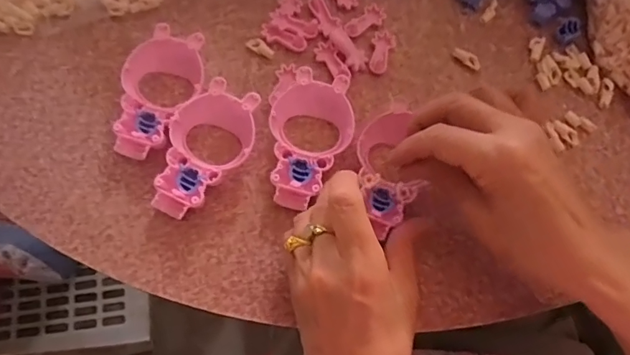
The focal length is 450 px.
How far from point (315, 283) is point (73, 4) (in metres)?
0.314

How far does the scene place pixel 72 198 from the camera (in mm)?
330

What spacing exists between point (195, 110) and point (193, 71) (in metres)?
0.041

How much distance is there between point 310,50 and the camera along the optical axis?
369 millimetres

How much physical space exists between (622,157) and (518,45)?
12.3 centimetres

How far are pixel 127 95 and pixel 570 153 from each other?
34.5 cm

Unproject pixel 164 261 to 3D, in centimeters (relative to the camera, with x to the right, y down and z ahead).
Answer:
(-10.6, 5.9, 31.6)

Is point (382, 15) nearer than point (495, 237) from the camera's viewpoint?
No

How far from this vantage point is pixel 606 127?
0.361 metres

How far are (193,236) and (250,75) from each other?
0.138 m

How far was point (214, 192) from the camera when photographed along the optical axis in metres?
0.331

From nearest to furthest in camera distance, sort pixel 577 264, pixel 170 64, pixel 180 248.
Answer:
pixel 577 264 < pixel 180 248 < pixel 170 64

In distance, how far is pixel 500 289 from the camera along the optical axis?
12.51 inches

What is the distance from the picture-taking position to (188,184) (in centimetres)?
32.6

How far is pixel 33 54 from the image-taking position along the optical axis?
1.202 ft

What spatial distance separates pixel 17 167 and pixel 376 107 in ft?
0.905

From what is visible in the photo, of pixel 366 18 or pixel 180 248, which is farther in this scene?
pixel 366 18

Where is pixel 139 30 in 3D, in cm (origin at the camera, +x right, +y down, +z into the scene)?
(-14.7, -12.3, 37.6)

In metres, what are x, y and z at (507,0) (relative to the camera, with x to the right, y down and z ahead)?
(0.168, -0.155, 0.394)

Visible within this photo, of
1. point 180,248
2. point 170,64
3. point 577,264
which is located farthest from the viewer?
point 170,64

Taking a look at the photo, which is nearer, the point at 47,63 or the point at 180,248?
the point at 180,248

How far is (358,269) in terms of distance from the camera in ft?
0.791

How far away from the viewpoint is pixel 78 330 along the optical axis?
100.5 cm
